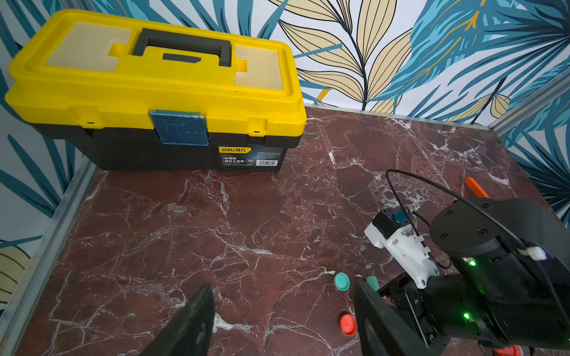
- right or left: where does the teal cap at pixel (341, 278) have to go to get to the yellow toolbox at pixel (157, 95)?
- Left
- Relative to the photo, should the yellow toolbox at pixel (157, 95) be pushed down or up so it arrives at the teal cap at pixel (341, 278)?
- Down
